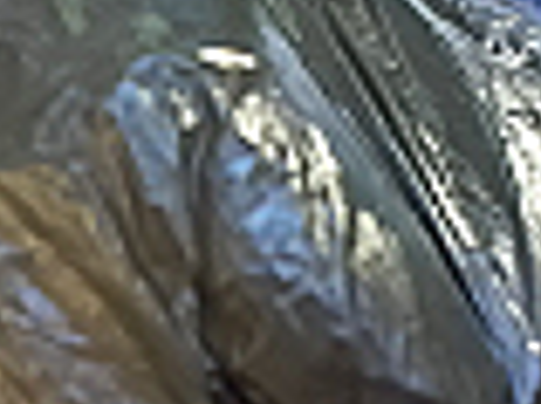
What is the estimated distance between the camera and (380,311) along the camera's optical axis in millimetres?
123

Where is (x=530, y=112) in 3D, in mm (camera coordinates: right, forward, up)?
(68, 163, 23)

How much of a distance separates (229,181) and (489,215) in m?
0.060

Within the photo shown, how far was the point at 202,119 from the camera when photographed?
126 mm

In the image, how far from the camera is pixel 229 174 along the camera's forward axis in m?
0.127

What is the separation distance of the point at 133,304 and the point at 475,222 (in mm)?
76

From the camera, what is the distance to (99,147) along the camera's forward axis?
0.410 ft

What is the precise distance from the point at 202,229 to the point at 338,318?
0.032 metres

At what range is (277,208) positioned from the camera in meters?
0.123

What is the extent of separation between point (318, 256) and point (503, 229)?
0.153 feet

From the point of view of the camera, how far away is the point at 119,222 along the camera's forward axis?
0.442 ft

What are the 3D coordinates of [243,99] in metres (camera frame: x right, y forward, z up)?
(-0.006, 0.129, 0.022)

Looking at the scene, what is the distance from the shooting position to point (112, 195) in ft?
0.415

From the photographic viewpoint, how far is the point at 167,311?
16.0 centimetres

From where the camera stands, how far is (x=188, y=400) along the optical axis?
0.420 feet

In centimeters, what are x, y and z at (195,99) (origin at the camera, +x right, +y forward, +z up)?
(-1.6, 12.7, 2.1)
